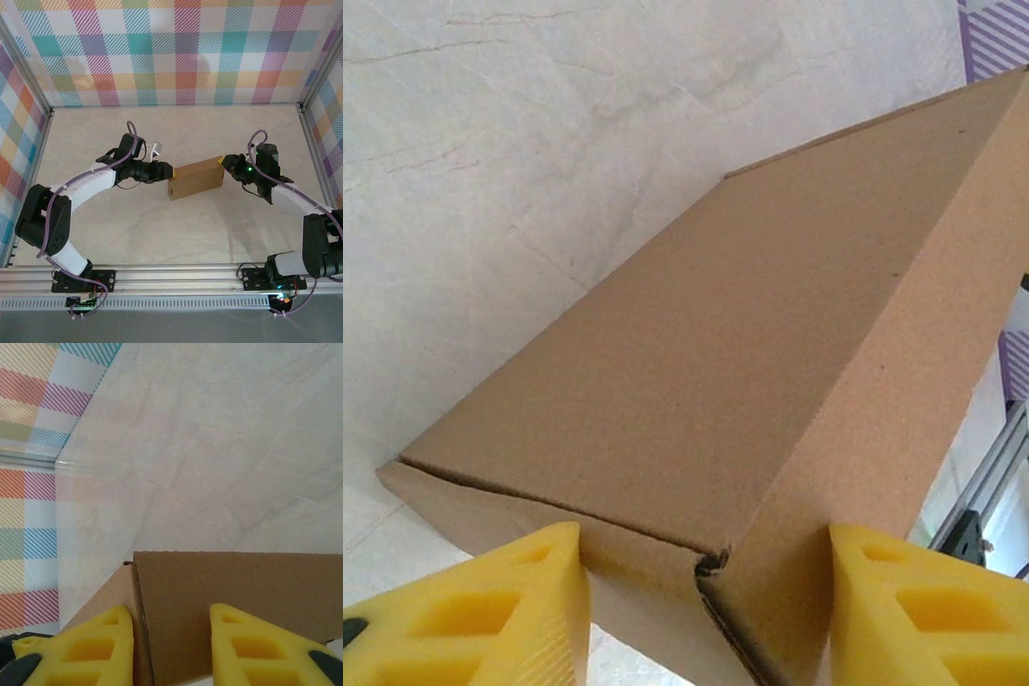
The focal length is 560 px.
how far left or right do the fingers have to go to be in line with the box located at x=751, y=370 Answer: 0.9 cm to the right, more or less.
Report the box located at x=751, y=370's offset above or below the gripper's aim line in the gripper frame. Answer: You need 2.1 cm up.
Project the fingertip-to-box located at x=751, y=370 vector onto the approach axis: how long is it? Answer: Around 2.5 cm forward.
